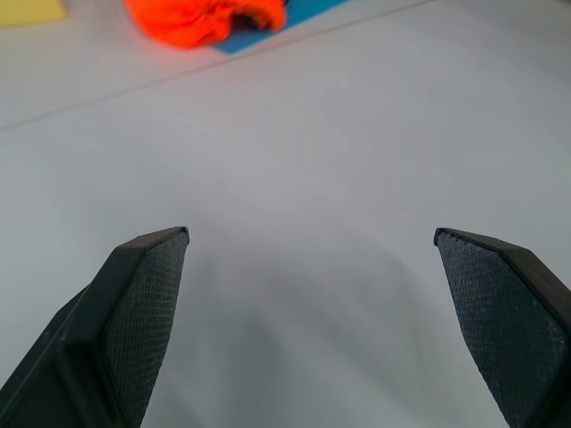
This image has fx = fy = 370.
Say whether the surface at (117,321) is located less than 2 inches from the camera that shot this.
no
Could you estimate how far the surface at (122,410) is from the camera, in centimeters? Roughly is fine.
6 centimeters
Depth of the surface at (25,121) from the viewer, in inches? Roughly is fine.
8 inches
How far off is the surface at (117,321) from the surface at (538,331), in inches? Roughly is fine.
3 inches
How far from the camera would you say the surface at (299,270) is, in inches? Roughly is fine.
6 inches
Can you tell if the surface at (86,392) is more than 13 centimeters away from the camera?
no
